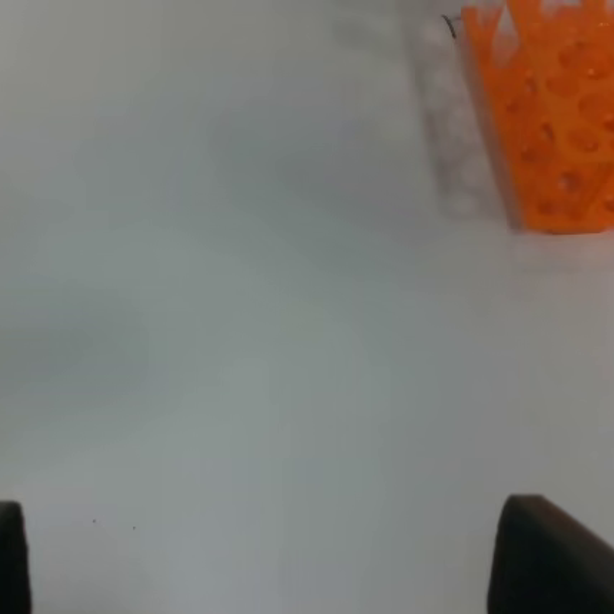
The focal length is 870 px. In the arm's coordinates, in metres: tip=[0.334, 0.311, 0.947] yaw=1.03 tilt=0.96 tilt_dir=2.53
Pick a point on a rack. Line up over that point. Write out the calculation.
Rack: at (581, 122)
Where the gripper would land: below the picture
Gap right in the picture ≈ 0.177 m
Gap up in the picture ≈ 0.266 m
Picture right, in the arm's axes = (cos(yaw), sin(yaw)) = (cos(1.03), sin(1.03)) = (0.515, 0.857)
Picture up, in the arm's axes = (-sin(yaw), cos(yaw)) = (-0.857, 0.515)
Move = gap right · picture right + gap up · picture up = 0.177 · (0.515, 0.857) + 0.266 · (-0.857, 0.515) = (-0.137, 0.289) m
Target = tip + move = (0.334, 0.311) + (-0.137, 0.289) = (0.197, 0.600) m
Length of the move = √((-0.137)² + 0.289²) = 0.320 m
Already lined up (within 0.02 m)? 0.320 ≥ 0.02, so no
